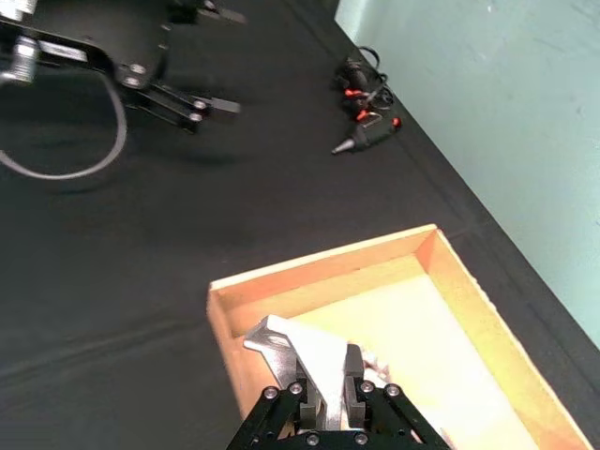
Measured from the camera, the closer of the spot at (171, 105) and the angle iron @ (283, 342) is the angle iron @ (283, 342).
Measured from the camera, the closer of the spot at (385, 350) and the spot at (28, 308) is the spot at (28, 308).
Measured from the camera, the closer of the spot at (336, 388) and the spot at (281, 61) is the spot at (336, 388).
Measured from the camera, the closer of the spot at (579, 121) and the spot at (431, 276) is the spot at (431, 276).
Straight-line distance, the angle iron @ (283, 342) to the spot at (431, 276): 21.4 centimetres.
